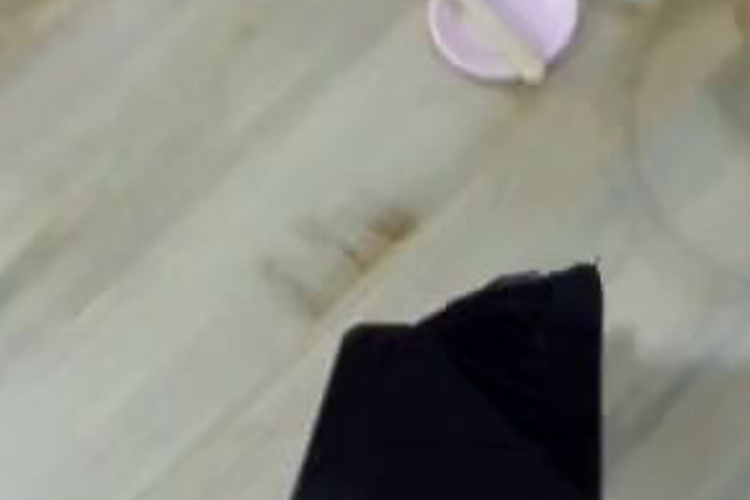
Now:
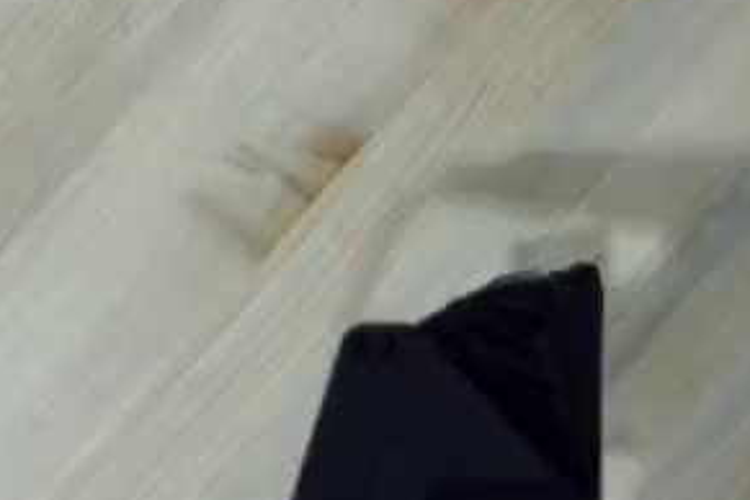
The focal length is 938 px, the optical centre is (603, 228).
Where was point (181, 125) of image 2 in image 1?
[262, 200]
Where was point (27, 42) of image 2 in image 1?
[142, 124]
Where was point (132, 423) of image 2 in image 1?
[182, 465]
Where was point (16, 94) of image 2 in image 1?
[126, 166]
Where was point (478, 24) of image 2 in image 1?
[527, 128]
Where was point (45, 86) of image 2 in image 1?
[151, 161]
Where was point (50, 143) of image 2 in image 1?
[148, 209]
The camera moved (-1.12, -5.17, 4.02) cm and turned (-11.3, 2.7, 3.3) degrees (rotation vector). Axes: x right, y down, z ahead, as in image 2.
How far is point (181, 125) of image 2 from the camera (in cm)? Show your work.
In image 1: (262, 200)
Lens distortion: small
Without the rotation = (262, 200) rotated by (11.3, -2.7, -3.3) degrees = (195, 31)
Parallax in y = 31 - 125 = -94 px
Pixels from centre = 31 - 228 = -197 px
Depth = (focal length * move down - pixels from centre * move ahead) / parallax = (938 * (-5.17) - (-197) * 4.02) / (-94) = (-4849.46 - (-791.94)) / (-94) = -4057.52 / (-94) = 43.2 cm
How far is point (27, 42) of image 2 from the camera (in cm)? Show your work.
In image 1: (142, 124)
Lens distortion: small
Without the rotation = (142, 124) rotated by (11.3, -2.7, -3.3) degrees = (54, -45)
Parallax in y = -45 - 42 = -87 px
Pixels from centre = -45 - 228 = -273 px
Depth = (focal length * move down - pixels from centre * move ahead) / parallax = (938 * (-5.17) - (-273) * 4.02) / (-87) = (-4849.46 - (-1097.46)) / (-87) = -3752 / (-87) = 43.1 cm
